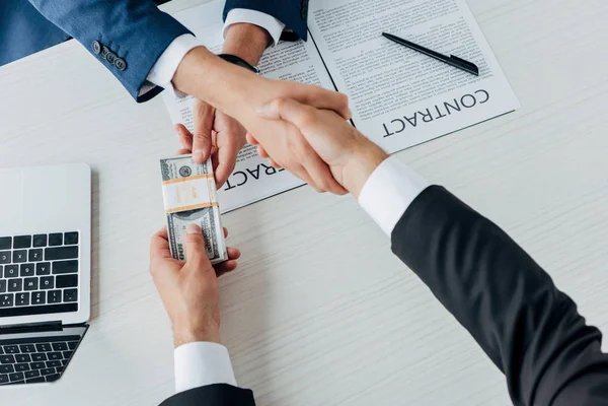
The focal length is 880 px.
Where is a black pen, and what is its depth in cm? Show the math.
Location: (437, 55)
Edges: (382, 34), (478, 71)
Size in pixels = sqrt((478 - 382)**2 + (71 - 34)**2) = 103 px
Physical size ~ 14.2 cm
Distance from the camera = focal length * physical size / size in pixels = 880 * 14.2 / 103 = 121.3 cm
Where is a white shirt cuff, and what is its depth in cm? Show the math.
Location: (390, 193)
Edges: (374, 220), (405, 165)
Size in pixels = sqrt((405 - 374)**2 + (220 - 165)**2) = 63 px
Physical size ~ 7.4 cm
Distance from the camera = focal length * physical size / size in pixels = 880 * 7.4 / 63 = 103.4 cm
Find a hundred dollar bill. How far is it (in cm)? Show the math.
Location: (192, 205)
Edges: (177, 156), (212, 263)
Size in pixels = sqrt((212 - 177)**2 + (263 - 156)**2) = 113 px
Physical size ~ 14.1 cm
Distance from the camera = focal length * physical size / size in pixels = 880 * 14.1 / 113 = 109.8 cm
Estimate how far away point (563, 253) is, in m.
1.118
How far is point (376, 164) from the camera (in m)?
1.070
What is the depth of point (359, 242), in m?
1.130
